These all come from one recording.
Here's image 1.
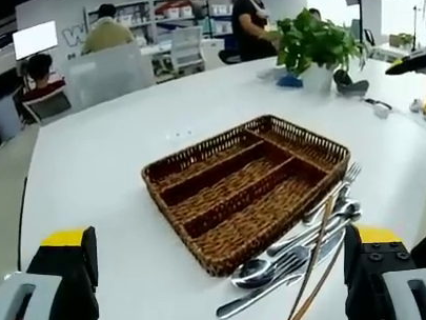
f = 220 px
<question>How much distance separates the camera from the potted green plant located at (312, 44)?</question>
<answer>25.9 in</answer>
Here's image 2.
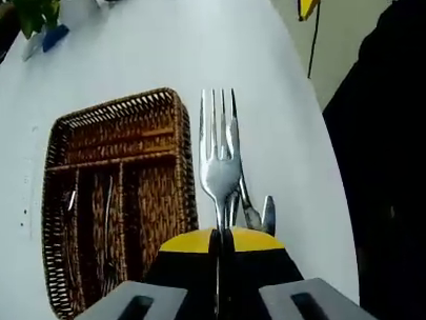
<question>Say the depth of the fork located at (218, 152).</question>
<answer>5.2 in</answer>
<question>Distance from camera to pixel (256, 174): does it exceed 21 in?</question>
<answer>No</answer>
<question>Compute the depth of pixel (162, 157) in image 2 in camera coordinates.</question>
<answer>10.9 in</answer>
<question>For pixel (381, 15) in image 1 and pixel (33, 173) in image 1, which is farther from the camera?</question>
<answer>Pixel (381, 15) in image 1</answer>
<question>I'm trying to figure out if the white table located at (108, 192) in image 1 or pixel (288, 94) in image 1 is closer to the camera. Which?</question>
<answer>The white table located at (108, 192) in image 1</answer>
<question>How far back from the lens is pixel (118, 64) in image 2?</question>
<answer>15.9 in</answer>
